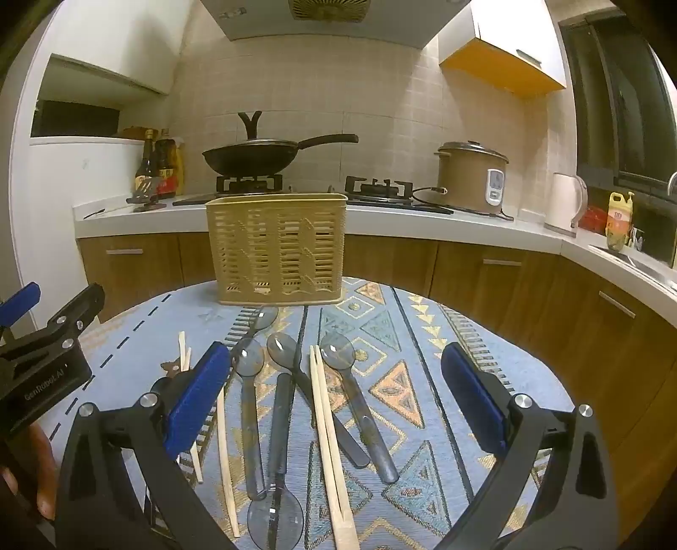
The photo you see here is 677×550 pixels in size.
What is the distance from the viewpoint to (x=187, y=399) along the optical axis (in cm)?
6.8

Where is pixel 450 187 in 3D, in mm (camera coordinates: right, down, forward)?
(392, -305, 808)

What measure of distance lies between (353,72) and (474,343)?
1.12 meters

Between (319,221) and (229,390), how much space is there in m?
0.22

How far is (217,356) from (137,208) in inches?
24.78

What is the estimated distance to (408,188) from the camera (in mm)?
811

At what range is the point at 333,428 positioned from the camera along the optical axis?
175mm

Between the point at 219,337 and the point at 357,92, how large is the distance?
1073 mm

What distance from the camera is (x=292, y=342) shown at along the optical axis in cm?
28.3

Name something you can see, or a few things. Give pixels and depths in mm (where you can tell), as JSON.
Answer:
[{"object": "kitchen counter", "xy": [402, 222], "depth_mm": 519}, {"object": "kettle", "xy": [565, 203]}, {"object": "rice cooker", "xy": [474, 178], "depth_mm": 730}, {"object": "wok", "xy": [254, 157], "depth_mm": 645}, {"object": "tan slotted utensil basket", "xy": [277, 250], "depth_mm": 325}]

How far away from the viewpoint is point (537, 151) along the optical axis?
0.90 m

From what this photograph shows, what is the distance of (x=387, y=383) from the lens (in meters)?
0.23

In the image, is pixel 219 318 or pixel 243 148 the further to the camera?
pixel 243 148

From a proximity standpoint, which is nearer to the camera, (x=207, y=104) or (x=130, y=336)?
(x=130, y=336)

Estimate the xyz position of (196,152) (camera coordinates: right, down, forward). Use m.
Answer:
(-0.621, -0.541, 0.935)

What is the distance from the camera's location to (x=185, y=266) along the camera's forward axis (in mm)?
537

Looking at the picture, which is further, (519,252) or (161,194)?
(161,194)

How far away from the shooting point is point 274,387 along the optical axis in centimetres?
21.8
